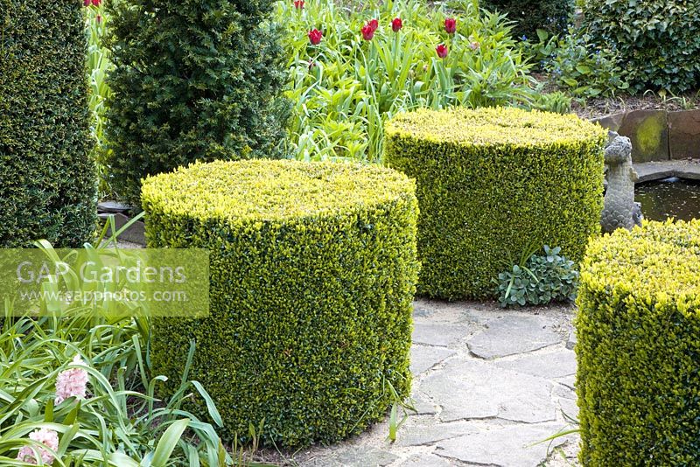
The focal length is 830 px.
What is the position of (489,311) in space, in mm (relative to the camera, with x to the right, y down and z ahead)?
(832, 467, 4918)

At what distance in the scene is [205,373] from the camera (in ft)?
10.7

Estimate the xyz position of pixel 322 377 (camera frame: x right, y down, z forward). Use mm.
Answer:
(-110, 577, 3307)

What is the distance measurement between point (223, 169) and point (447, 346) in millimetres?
1531

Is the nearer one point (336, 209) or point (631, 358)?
point (631, 358)

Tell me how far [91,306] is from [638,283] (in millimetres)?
2468

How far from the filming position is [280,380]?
128 inches

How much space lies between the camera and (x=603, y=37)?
28.5 feet

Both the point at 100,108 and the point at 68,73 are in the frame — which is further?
the point at 100,108

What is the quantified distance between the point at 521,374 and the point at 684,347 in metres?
1.70

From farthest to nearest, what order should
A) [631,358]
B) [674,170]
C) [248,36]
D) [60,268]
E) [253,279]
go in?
[674,170], [248,36], [60,268], [253,279], [631,358]

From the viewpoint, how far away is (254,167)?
3928 millimetres

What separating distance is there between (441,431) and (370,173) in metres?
1.20

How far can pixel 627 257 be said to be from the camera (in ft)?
9.35

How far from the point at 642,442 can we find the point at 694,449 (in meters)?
0.16

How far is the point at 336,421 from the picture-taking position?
3.40 metres

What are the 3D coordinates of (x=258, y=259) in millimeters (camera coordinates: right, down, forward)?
(-346, 98, 3119)

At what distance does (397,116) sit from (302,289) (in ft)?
8.32

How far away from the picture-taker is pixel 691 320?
7.88 ft

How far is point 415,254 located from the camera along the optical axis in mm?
3654

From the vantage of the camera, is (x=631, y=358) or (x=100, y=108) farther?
(x=100, y=108)

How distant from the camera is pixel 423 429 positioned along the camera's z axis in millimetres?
3564

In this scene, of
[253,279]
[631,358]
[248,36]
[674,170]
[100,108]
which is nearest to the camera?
[631,358]
